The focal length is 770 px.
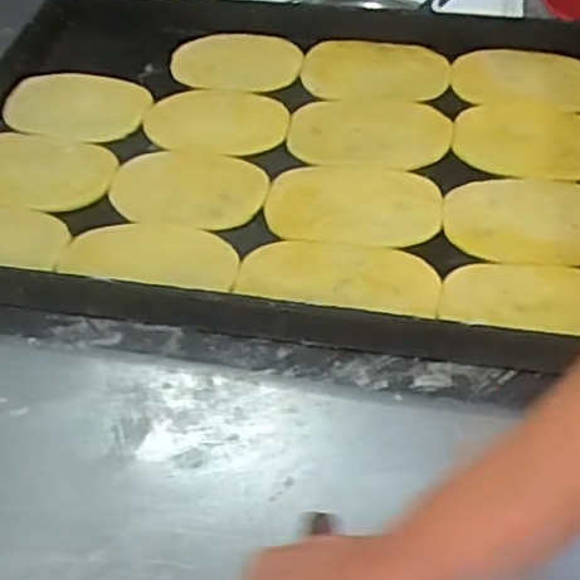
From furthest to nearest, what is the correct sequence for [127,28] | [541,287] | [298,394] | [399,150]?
[127,28] > [399,150] > [541,287] > [298,394]

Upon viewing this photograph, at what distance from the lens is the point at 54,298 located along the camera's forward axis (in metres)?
0.537

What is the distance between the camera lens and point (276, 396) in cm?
50.3

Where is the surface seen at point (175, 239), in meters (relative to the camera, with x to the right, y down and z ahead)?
(-0.089, -0.039, 0.598)

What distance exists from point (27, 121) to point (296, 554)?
0.495 m

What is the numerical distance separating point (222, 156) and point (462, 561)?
1.433 feet

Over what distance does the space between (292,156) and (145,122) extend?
0.139 meters

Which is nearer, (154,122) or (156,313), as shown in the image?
(156,313)

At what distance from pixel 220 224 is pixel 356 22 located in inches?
11.89

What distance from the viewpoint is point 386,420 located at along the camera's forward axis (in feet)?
1.634

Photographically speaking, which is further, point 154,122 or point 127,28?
point 127,28

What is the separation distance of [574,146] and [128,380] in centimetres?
42.8

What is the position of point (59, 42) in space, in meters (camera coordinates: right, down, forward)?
(-0.231, -0.249, 0.777)

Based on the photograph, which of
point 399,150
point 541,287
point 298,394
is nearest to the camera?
point 298,394

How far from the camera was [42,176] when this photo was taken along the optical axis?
0.648m

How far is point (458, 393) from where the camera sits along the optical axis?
19.95 inches

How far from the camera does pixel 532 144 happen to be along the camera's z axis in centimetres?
67.6

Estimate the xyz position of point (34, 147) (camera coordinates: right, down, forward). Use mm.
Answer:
(-222, -123, 671)

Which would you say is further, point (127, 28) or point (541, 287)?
point (127, 28)

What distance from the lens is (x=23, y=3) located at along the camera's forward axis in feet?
3.822

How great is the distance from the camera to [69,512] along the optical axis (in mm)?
452

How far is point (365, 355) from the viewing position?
0.526 metres

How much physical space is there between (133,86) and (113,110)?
0.126ft
